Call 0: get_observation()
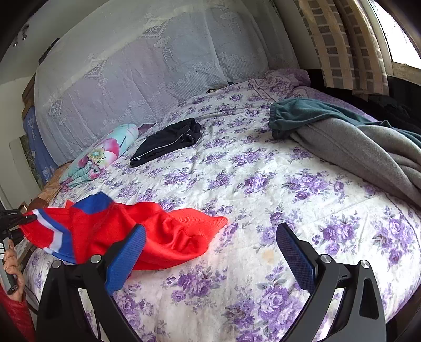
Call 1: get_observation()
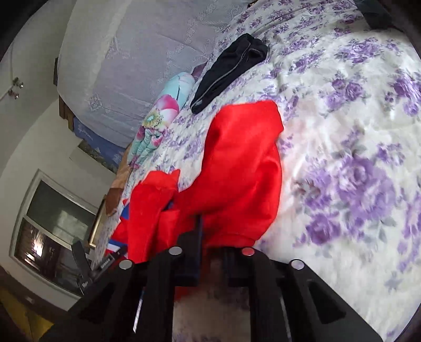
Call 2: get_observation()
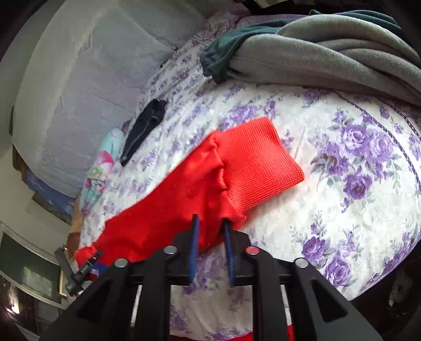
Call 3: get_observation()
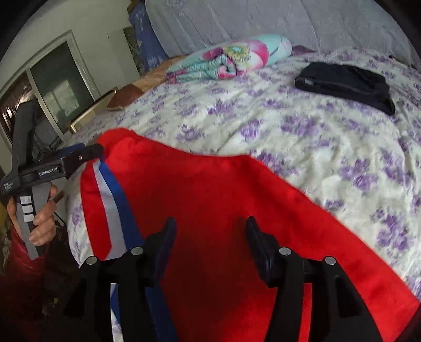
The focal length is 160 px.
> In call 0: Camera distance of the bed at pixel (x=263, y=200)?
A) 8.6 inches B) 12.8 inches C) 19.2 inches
A) 8.6 inches
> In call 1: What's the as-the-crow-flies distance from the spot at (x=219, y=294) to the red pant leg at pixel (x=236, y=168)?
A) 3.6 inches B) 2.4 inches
A) 3.6 inches
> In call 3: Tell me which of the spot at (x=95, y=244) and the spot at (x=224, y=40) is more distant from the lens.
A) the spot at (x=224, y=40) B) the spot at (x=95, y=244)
A) the spot at (x=224, y=40)
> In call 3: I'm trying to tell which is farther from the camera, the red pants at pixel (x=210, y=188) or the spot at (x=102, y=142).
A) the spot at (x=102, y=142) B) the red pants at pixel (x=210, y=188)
A) the spot at (x=102, y=142)
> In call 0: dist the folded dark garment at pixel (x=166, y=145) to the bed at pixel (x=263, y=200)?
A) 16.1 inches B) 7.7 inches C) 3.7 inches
A) 16.1 inches
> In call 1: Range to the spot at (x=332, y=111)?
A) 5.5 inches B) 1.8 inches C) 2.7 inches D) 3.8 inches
D) 3.8 inches
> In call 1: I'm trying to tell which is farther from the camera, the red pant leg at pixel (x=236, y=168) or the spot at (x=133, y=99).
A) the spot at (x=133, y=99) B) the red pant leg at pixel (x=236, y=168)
A) the spot at (x=133, y=99)
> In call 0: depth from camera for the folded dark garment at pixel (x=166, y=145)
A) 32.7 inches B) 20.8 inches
B) 20.8 inches
